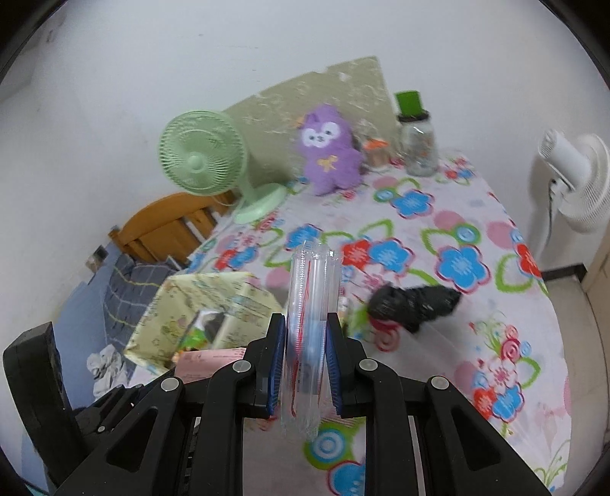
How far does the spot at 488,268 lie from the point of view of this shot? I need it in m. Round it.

0.24 m

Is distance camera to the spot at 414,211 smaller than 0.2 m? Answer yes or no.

No

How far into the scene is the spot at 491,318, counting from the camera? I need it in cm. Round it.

20 cm

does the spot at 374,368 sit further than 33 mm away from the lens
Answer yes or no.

Yes

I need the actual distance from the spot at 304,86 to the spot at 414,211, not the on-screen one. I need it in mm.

411 mm

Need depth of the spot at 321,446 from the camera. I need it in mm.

187 mm

